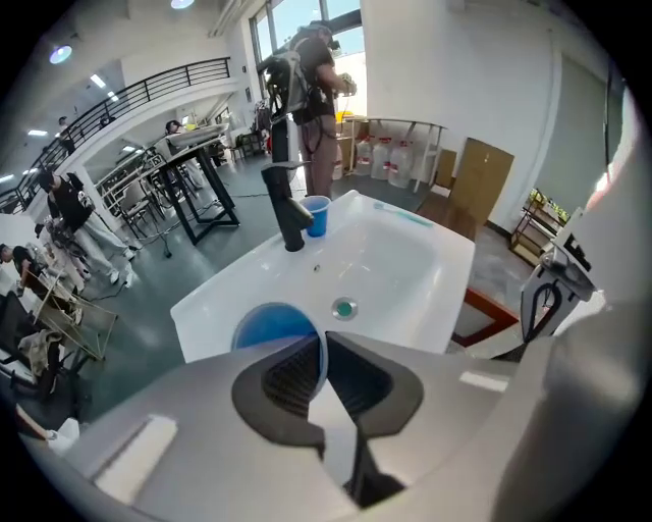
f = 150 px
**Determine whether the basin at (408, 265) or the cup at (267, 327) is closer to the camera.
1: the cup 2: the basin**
1

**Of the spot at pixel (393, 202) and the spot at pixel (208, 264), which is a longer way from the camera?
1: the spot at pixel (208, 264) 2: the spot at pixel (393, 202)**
2

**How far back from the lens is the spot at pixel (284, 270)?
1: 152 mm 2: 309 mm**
2

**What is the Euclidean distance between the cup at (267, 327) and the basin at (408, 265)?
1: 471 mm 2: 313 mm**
2

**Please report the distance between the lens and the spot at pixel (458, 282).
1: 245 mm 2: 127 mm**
1

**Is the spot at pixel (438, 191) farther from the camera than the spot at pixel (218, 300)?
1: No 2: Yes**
2

